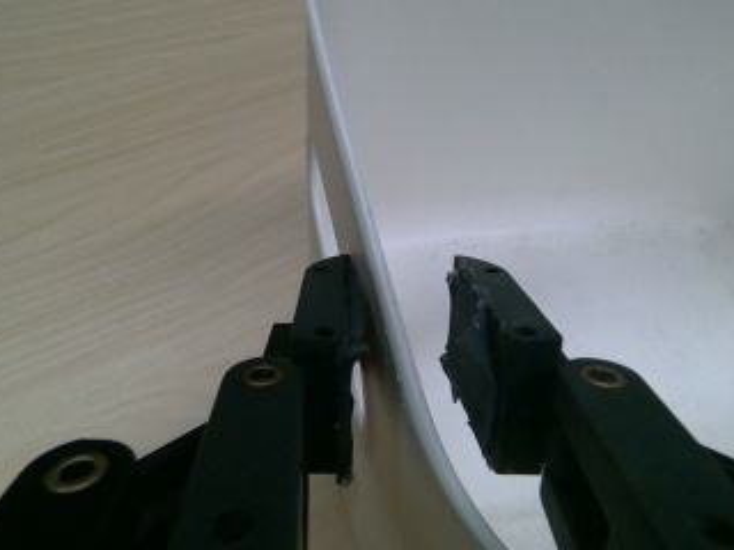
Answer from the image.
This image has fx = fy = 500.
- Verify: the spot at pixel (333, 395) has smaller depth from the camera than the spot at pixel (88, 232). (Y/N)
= Y
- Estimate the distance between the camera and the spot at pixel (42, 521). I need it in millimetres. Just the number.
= 51
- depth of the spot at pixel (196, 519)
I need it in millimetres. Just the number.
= 49
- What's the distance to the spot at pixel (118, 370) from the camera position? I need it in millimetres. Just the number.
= 210
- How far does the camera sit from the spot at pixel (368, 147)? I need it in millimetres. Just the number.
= 225
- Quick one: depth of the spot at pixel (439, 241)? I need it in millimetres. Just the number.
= 253
